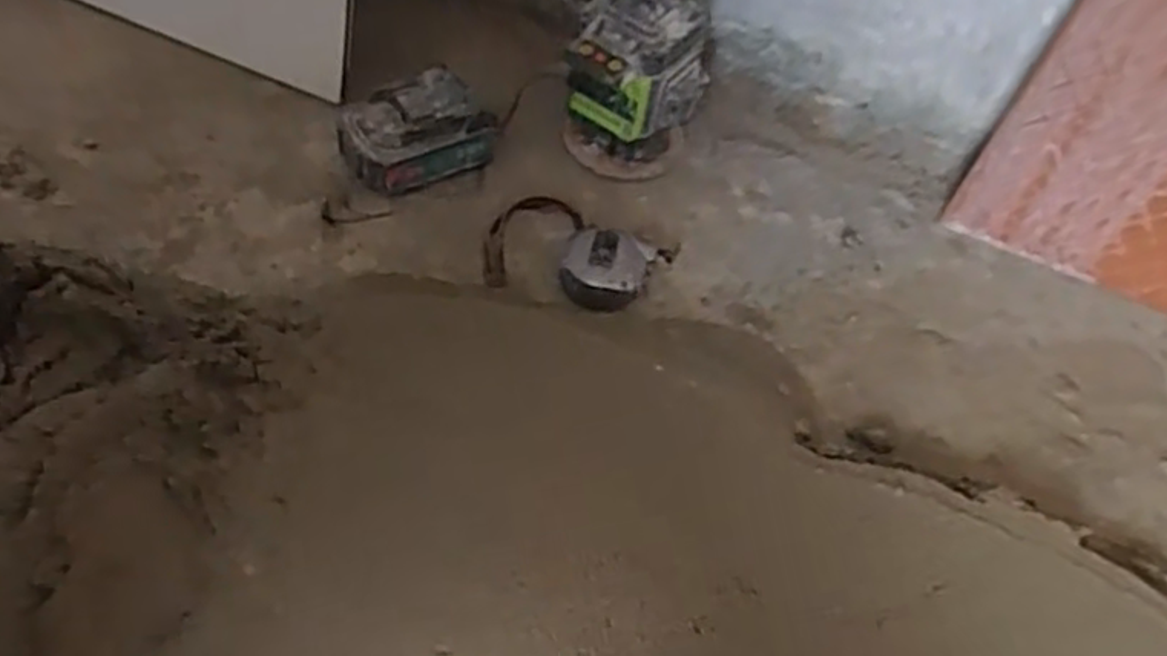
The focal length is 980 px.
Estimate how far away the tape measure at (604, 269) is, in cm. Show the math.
Edge pixels: (561, 259), (663, 259)
Physical span ≈ 7.6 cm
Apparent span = 663 − 561 = 102 px
Depth = focal length × physical span / apparent span = 980 × 7.6 / 102 = 73.0 cm
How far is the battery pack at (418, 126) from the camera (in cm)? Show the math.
Edge pixels: (346, 170), (492, 110)
Physical span ≈ 12.3 cm
Apparent span = √((492 − 346)² + (170 − 110)²) = 158 px
Depth = focal length × physical span / apparent span = 980 × 12.3 / 158 = 76.3 cm
